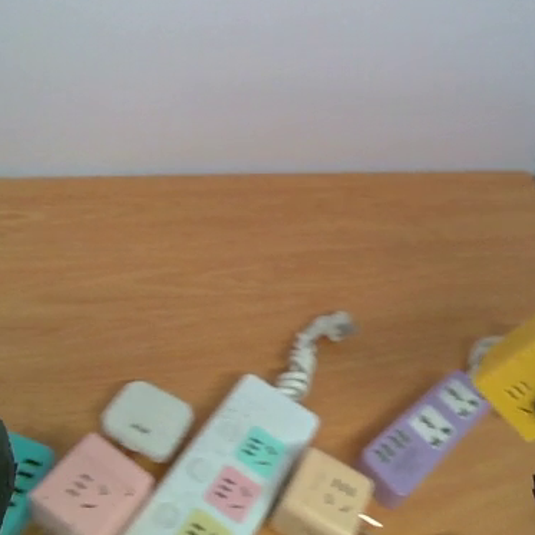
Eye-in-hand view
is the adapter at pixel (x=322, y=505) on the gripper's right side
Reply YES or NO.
YES.
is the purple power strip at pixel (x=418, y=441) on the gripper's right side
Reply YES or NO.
YES.
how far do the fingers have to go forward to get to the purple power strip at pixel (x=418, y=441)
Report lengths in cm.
30.4 cm or so.
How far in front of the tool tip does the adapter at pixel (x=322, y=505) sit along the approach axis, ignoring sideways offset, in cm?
The adapter at pixel (x=322, y=505): 21.8 cm.
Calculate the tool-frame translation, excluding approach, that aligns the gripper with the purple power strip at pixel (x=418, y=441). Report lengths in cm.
It's 12.8 cm right and 29.8 cm down.
